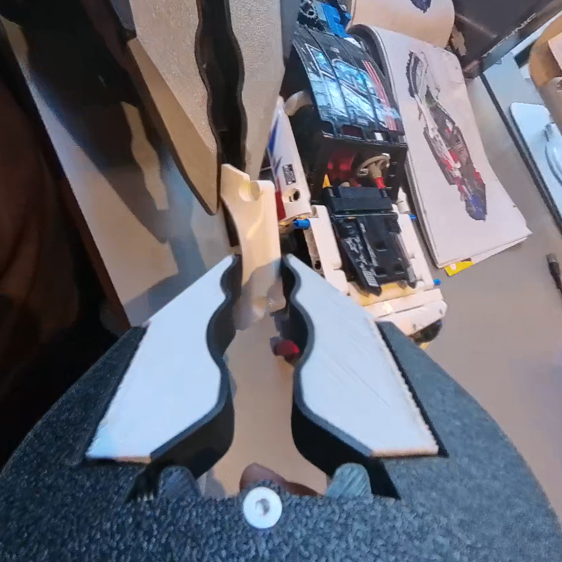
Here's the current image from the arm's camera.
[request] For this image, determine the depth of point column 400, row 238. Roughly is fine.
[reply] Close to 22 cm.
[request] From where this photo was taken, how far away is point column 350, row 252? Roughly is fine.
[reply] 19 cm from the camera.
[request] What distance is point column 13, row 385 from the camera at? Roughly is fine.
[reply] Estimated at 16 cm.
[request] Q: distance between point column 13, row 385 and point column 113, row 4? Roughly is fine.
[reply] Estimated: 17 cm.
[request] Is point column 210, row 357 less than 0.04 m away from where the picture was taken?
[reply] No.
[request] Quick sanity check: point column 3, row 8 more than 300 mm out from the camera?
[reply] No.
